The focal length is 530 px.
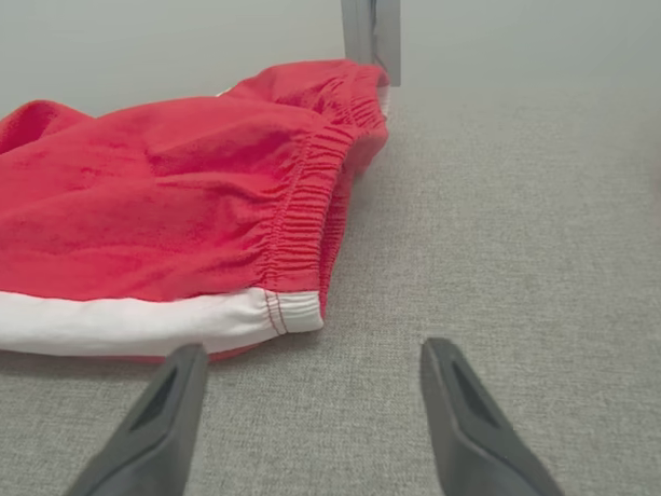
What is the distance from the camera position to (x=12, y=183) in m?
0.225

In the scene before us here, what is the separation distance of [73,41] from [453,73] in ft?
1.658

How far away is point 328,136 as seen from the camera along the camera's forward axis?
0.674 ft

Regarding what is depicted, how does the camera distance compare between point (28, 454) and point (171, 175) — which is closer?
point (28, 454)

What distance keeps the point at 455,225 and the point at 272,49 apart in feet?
1.778

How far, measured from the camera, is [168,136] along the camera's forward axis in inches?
8.99

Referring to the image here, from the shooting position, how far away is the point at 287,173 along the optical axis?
201 millimetres

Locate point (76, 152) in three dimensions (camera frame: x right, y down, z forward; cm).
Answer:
(-11.0, -4.1, 23.0)

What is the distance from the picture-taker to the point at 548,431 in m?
0.158

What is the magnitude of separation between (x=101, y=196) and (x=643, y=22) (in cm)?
65.2

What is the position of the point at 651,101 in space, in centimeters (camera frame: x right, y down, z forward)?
(19.5, -8.8, 34.1)

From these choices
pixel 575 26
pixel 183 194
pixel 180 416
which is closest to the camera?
pixel 180 416

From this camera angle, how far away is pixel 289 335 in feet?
0.662

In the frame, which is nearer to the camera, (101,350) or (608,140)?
(101,350)

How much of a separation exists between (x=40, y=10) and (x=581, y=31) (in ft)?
2.226

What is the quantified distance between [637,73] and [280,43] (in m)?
0.428

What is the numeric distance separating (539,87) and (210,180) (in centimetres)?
27.6

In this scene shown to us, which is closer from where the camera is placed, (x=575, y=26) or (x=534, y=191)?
(x=534, y=191)

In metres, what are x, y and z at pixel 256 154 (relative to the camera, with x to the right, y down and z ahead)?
(-0.030, -0.036, 0.212)

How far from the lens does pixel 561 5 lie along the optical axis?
2.094 feet

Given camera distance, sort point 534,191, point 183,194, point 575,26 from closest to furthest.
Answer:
point 183,194 → point 534,191 → point 575,26

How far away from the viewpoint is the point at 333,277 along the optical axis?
226 millimetres

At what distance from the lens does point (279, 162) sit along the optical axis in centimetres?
20.7
